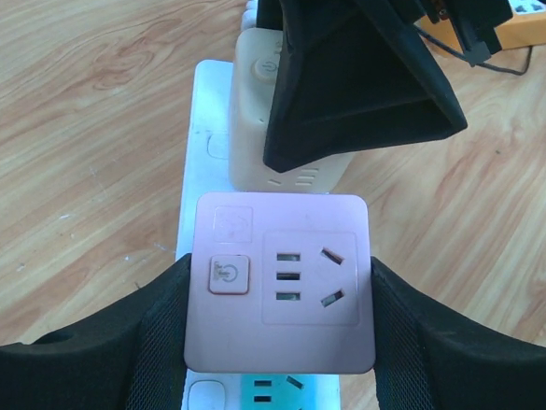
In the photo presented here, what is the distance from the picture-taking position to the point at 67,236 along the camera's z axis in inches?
8.43

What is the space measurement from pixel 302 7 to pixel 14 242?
0.191m

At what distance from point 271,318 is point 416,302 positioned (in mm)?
45

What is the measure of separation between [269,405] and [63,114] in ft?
0.655

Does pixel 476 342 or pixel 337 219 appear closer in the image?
pixel 476 342

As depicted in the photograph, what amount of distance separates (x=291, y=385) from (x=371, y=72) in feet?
0.429

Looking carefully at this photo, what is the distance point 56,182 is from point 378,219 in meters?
0.190

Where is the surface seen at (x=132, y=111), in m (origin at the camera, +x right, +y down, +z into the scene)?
(-0.087, -0.058, 0.253)

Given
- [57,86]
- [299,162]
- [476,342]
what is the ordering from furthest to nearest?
[57,86] → [299,162] → [476,342]

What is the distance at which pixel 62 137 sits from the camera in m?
0.237

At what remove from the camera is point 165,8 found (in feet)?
0.963

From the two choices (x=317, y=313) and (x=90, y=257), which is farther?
(x=90, y=257)

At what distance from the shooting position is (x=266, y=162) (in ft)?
0.554

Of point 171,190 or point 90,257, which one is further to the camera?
point 171,190

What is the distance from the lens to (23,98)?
24.2 centimetres

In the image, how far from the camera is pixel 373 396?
0.209m

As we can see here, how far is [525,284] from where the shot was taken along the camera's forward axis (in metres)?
0.256

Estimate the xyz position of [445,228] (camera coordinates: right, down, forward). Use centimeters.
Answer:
(11.4, 1.6, 26.2)

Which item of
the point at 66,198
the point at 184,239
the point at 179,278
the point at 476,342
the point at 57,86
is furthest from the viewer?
the point at 57,86

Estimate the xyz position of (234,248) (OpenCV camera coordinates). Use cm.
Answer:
(-1.2, 1.4, 13.1)

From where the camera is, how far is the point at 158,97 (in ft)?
0.856

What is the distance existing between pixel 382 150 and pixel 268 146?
14.2 centimetres

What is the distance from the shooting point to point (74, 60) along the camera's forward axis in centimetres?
26.0
